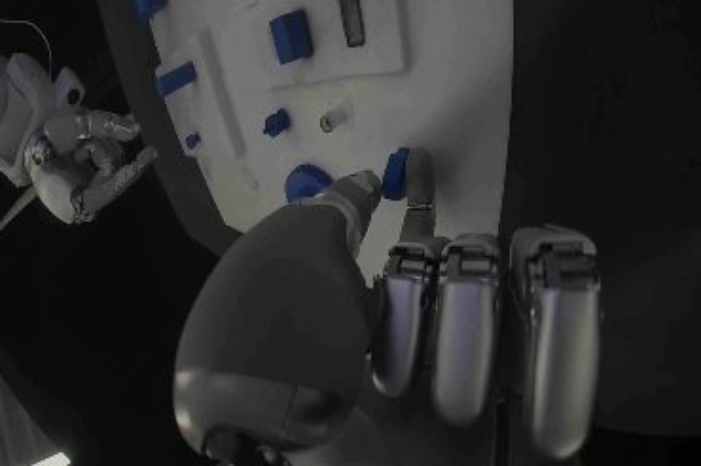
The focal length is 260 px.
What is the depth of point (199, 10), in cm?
17.8
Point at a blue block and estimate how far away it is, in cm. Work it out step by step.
Pixel: (290, 31)
Edges: (286, 15), (297, 57)
Size in the image = sqrt((297 - 286)**2 + (57 - 15)**2) = 43 px
True size ~ 2.0 cm
Depth = focal length * true size / size in the image = 260 * 2.0 / 43 = 12.1 cm
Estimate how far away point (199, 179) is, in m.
0.374
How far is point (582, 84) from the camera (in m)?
0.088
